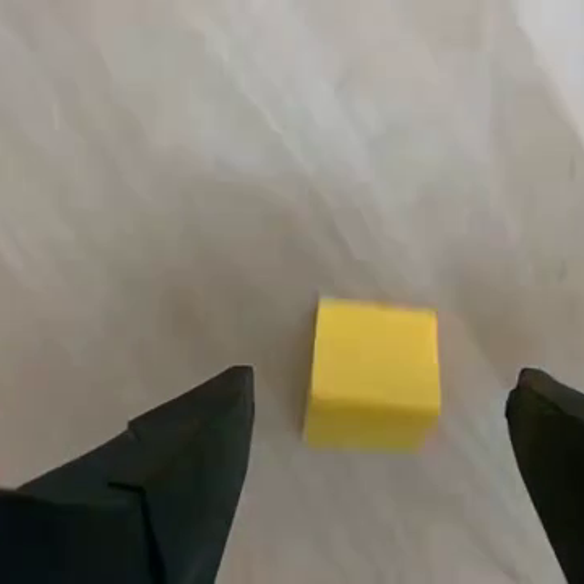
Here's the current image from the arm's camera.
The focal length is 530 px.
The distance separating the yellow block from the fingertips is 16 mm.
